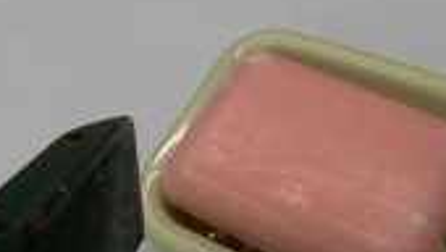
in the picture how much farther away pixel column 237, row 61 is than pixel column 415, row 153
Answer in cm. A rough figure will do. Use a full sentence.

Relative to pixel column 415, row 153, pixel column 237, row 61 is further back by 5 centimeters.

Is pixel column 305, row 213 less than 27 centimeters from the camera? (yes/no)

Yes.

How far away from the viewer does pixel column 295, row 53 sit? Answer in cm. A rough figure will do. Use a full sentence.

Pixel column 295, row 53 is at a depth of 19 centimeters.

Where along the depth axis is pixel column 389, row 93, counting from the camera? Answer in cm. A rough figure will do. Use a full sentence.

From the lens, pixel column 389, row 93 is about 18 centimeters away.

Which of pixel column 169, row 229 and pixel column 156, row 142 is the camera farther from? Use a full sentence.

Comparing pixel column 156, row 142 and pixel column 169, row 229, the more distant object is pixel column 156, row 142.

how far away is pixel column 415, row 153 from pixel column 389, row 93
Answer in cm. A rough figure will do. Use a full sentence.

Measured point to point, pixel column 389, row 93 and pixel column 415, row 153 are 4 centimeters apart.

